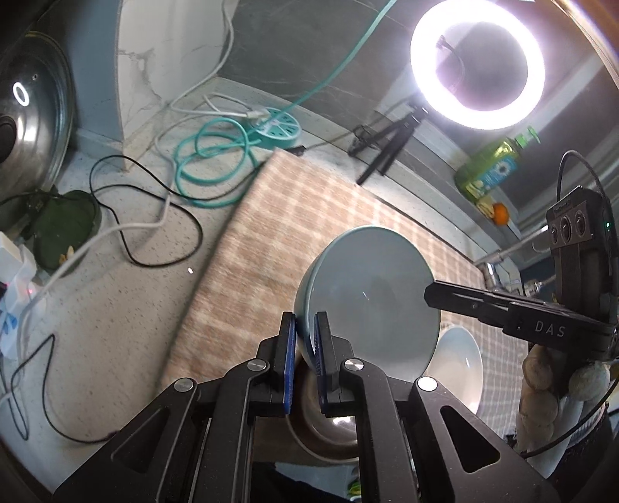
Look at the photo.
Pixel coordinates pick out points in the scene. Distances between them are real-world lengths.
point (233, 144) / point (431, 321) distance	0.391 m.
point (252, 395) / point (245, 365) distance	0.014 m.
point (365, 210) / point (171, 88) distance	0.417 m.
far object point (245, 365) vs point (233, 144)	Point (233, 144).
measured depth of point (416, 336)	0.157 m.
